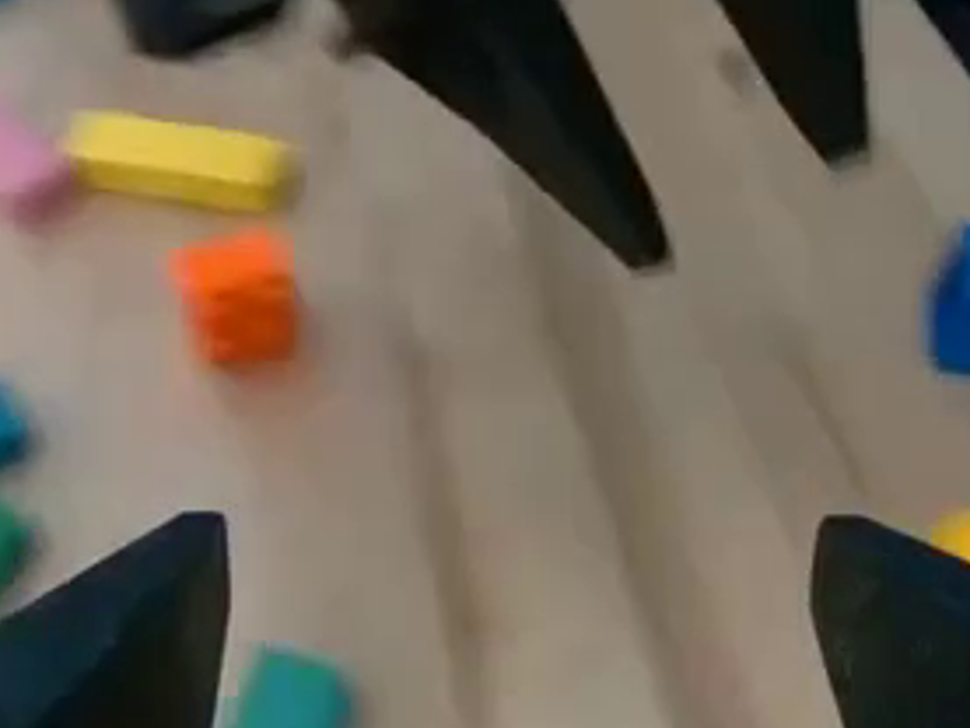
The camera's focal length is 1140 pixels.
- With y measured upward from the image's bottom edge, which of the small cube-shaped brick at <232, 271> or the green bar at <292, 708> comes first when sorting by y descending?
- The small cube-shaped brick.
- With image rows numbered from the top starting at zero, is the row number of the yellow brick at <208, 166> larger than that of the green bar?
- No.
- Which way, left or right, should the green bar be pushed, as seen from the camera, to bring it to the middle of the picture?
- Right.
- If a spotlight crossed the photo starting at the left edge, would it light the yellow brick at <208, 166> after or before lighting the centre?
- Before.
